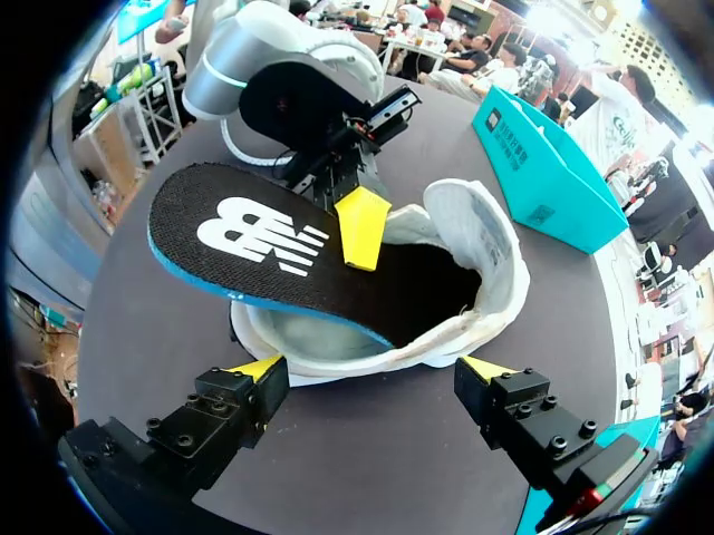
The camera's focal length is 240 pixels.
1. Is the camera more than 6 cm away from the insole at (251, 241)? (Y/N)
Y
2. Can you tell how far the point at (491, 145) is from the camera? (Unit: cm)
41.1 cm
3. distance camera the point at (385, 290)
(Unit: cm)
12.4 cm
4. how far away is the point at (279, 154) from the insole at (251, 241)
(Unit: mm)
295 mm
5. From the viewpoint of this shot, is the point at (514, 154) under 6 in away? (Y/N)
N
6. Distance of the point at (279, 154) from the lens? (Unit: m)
0.298 m
